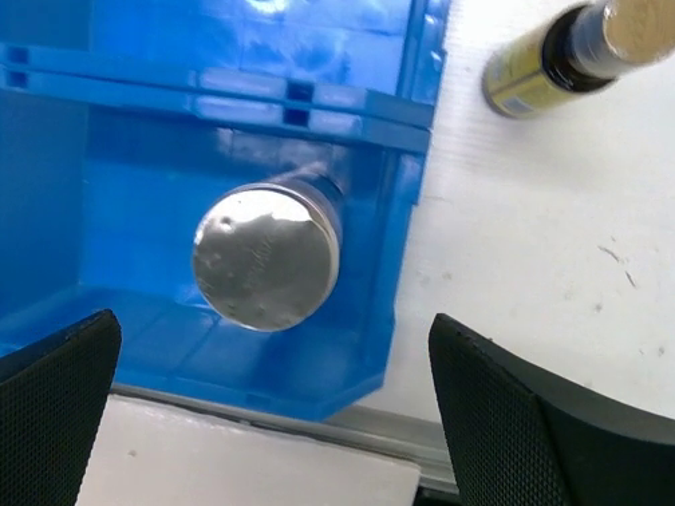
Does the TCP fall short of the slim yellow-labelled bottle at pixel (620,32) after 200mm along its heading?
Nope
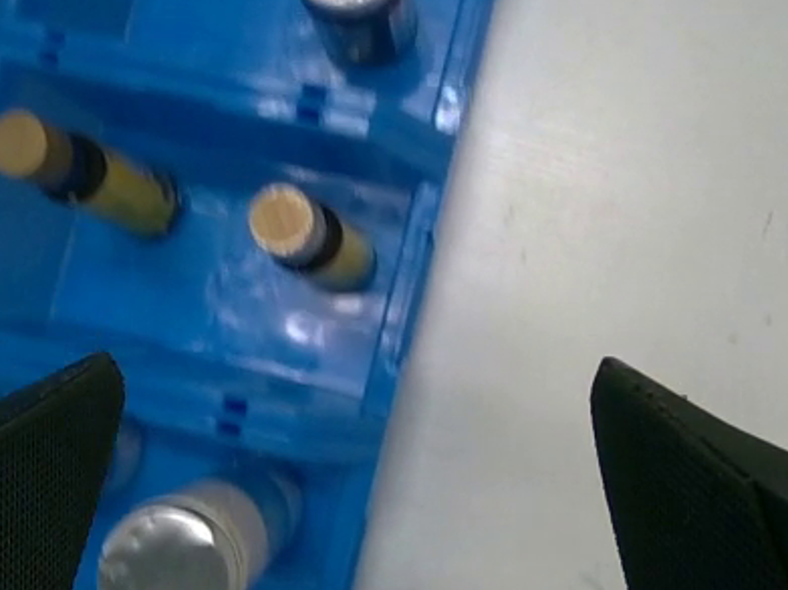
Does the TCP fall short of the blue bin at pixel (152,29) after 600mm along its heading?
Nope
